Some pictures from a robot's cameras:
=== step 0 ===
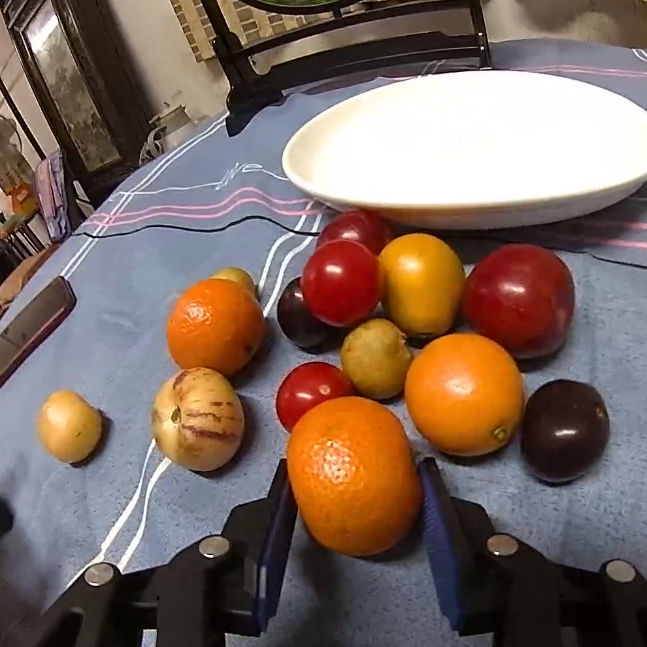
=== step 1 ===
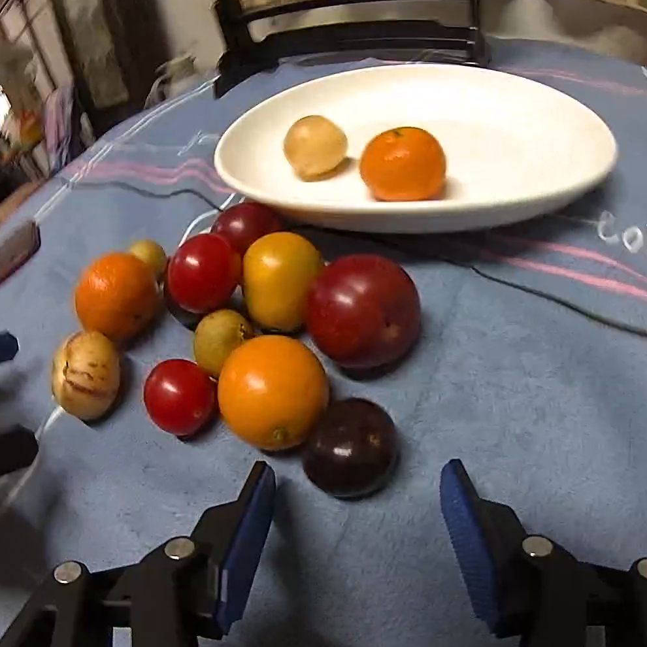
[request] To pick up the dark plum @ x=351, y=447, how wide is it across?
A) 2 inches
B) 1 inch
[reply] B) 1 inch
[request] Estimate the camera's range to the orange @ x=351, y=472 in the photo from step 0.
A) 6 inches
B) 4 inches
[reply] B) 4 inches
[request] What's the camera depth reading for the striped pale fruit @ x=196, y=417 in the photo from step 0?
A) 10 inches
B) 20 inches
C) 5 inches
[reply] C) 5 inches
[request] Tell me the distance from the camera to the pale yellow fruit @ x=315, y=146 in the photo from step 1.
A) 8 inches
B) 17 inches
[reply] A) 8 inches
